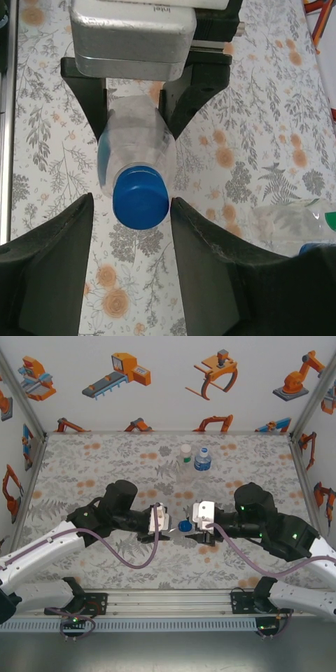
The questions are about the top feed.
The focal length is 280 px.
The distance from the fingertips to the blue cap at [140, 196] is 0.011 metres.
